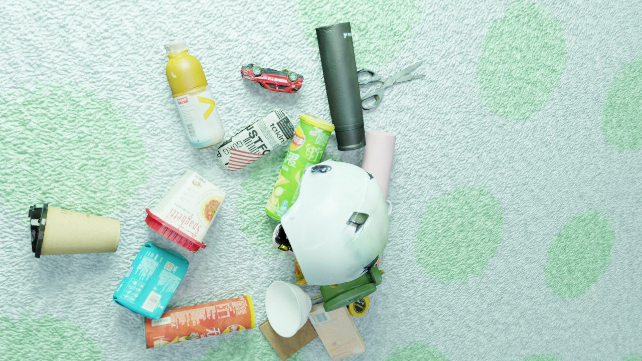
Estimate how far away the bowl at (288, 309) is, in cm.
99.5
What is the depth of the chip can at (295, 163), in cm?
91.7
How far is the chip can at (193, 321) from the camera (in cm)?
93.7
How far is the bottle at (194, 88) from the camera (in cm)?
82.3
